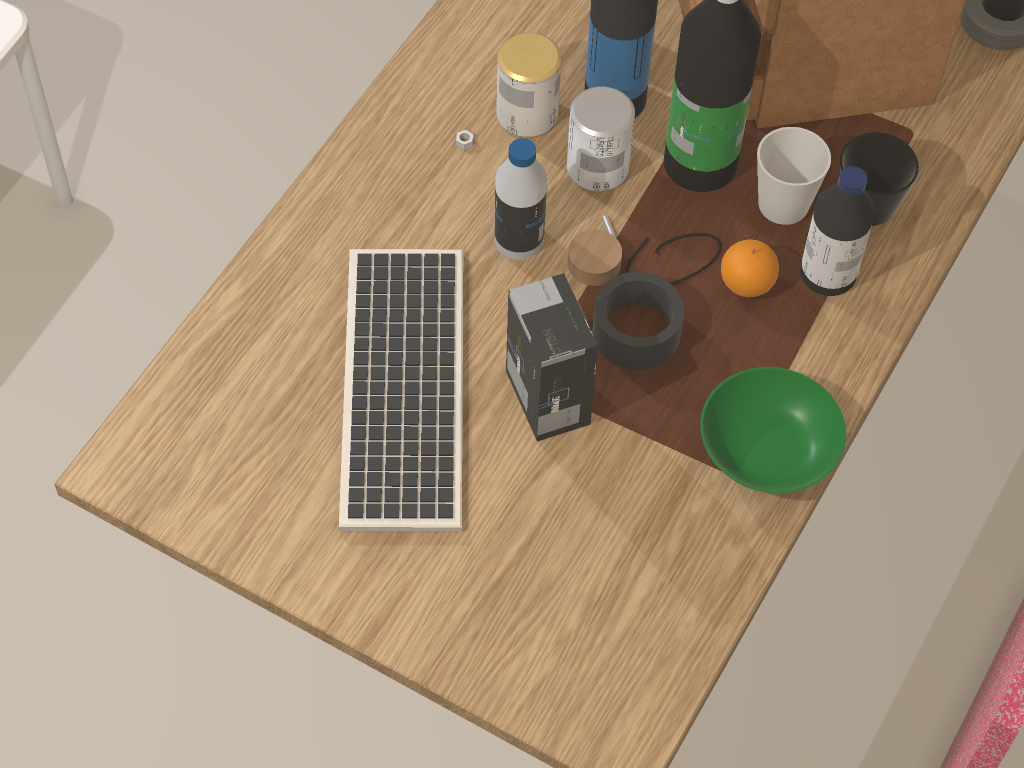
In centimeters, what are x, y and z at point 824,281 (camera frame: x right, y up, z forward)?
(35.3, 11.6, 235.9)

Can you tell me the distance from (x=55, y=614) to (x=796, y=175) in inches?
54.63

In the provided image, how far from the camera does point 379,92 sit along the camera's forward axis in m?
2.525

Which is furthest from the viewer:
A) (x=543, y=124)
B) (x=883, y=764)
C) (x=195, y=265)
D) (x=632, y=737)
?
(x=195, y=265)

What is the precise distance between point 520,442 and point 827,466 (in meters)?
0.332

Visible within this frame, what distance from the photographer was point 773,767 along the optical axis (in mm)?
3059

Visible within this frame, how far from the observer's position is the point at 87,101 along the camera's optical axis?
12.072 feet

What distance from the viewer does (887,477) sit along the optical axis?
10.877 feet

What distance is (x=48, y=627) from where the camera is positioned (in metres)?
3.153

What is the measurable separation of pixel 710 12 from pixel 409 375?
1.675ft

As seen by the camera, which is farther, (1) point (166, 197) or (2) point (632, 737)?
(1) point (166, 197)

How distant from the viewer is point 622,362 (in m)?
2.318

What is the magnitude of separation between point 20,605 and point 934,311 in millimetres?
1554

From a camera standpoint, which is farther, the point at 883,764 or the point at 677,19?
the point at 883,764

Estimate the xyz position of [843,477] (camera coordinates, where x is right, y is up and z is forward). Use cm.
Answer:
(52.6, -14.8, 331.4)

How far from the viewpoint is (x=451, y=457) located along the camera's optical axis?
7.362 ft

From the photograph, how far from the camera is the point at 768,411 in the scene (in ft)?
7.525
